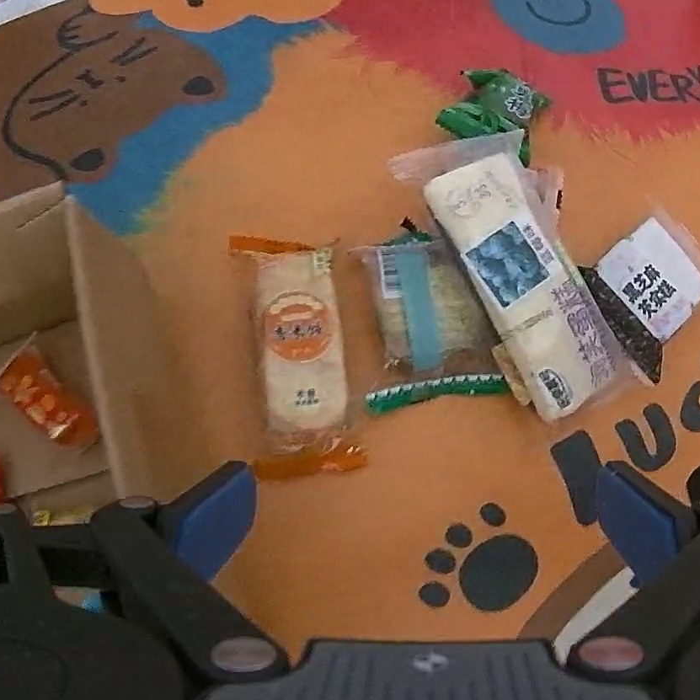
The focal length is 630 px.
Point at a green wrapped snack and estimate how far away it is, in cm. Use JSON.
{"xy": [499, 99], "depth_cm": 30.0}
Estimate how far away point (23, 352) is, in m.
0.231
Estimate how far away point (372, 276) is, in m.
0.269
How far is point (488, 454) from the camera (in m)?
0.274
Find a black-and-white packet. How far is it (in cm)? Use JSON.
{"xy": [655, 293], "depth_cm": 28.1}
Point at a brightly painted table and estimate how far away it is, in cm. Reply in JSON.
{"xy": [352, 112], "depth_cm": 32.3}
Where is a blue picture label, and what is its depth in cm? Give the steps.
Pixel: (512, 272)
Edge pixels: (487, 236), (527, 292)
Span in pixels = sqrt((527 - 487)**2 + (292 - 236)**2) = 69 px
Real span ~ 2.9 cm
Distance = focal length * real span / span in pixels = 630 * 2.9 / 69 = 26.5 cm
